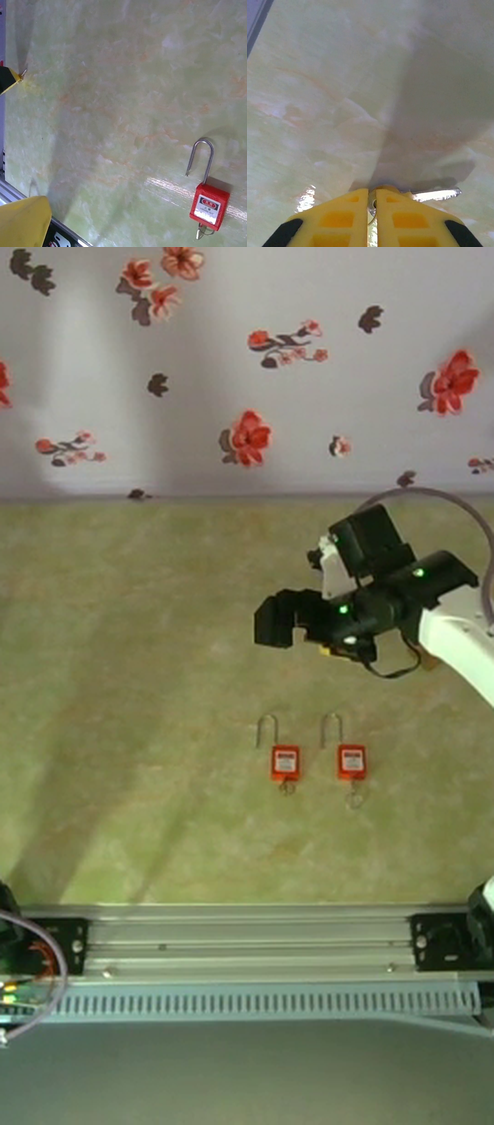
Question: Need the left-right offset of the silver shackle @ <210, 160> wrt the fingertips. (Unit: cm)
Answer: Looks like 8.1 cm to the right.

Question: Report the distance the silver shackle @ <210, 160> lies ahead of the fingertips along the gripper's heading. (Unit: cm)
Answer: Around 14.3 cm forward.

